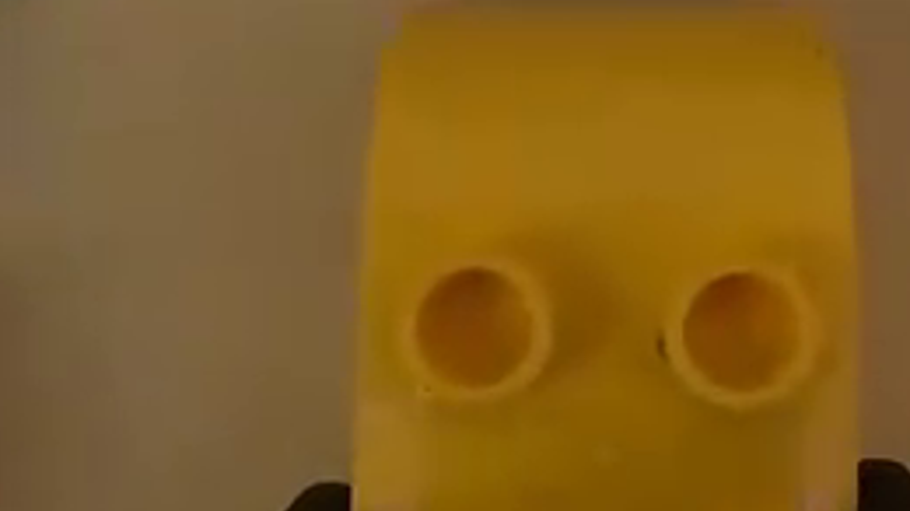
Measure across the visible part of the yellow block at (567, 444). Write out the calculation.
Real size: about 3.1 cm
Opposite edges: (355, 444), (855, 444)
Size in the image = 855 - 355 = 500 px
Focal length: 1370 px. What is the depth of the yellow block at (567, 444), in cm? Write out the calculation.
Distance = focal length * real size / size in the image = 1370 * 3.1 / 500 = 8.5 cm
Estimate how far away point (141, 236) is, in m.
0.110
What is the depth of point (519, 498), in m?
0.083
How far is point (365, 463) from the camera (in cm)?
8.4
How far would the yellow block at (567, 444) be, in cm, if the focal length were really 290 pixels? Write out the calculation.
Distance = focal length * real size / size in the image = 290 * 3.1 / 500 = 1.8 cm
